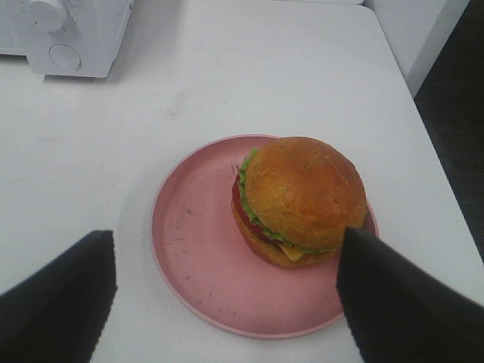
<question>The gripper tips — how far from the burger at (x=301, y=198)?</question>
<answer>19.7 centimeters</answer>
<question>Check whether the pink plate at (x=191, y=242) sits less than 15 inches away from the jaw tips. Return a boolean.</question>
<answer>true</answer>
